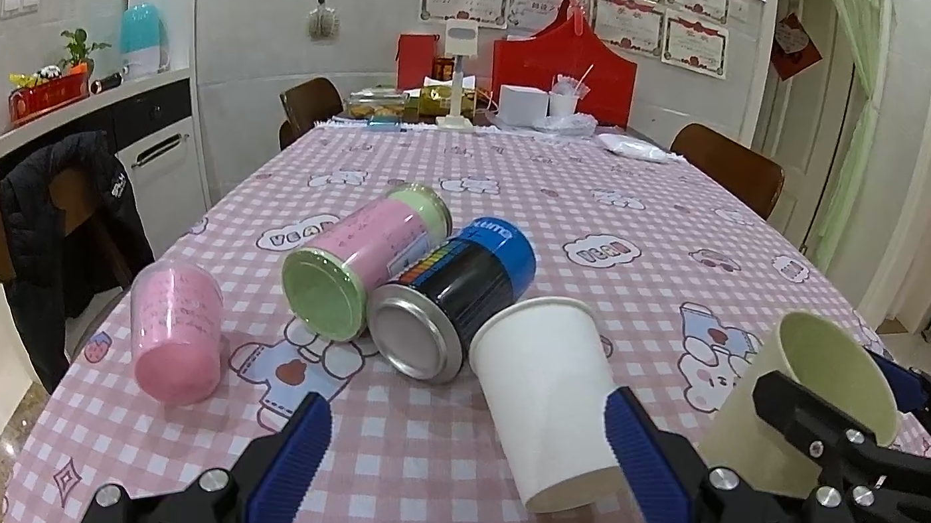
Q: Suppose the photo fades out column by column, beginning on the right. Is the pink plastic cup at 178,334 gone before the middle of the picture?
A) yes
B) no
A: B
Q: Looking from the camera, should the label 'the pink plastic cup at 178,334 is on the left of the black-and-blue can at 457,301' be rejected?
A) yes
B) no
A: B
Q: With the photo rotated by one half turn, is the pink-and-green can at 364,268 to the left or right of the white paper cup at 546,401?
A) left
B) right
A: B
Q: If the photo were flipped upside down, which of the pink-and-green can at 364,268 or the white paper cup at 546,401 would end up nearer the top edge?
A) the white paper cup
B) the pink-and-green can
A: A
